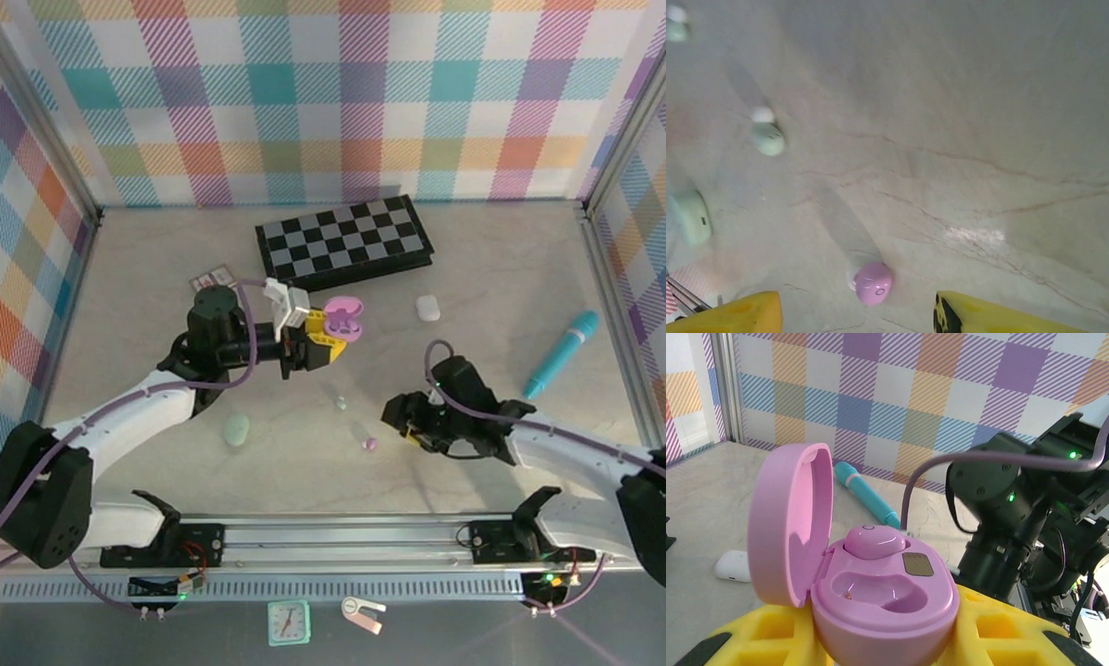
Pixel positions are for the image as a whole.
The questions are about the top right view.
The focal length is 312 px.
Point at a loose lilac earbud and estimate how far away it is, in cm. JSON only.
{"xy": [873, 283], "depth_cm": 13.8}
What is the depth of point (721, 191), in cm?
26.7
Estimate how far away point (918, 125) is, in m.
0.110
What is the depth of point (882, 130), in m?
0.122
